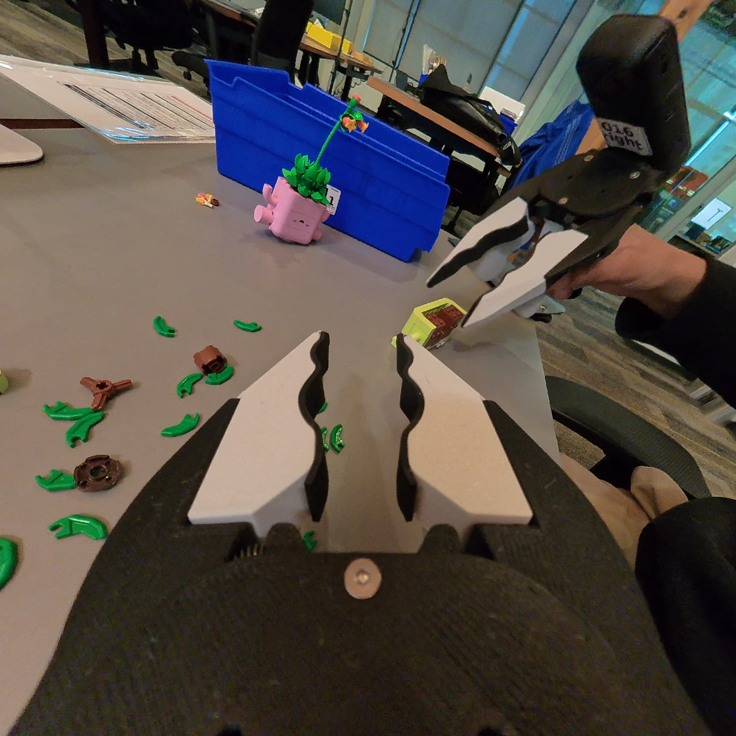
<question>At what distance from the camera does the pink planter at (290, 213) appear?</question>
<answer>30.7cm</answer>
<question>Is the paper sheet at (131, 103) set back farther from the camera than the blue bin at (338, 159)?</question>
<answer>yes</answer>
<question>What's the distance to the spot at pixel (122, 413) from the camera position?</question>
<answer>16.0cm</answer>
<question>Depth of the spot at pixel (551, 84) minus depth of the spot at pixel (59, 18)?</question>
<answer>184.9cm</answer>
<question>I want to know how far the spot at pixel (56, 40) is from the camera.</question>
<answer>235.3cm</answer>
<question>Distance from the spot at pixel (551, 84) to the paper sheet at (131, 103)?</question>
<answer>646.2cm</answer>
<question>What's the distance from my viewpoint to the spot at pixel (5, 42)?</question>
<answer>198.8cm</answer>
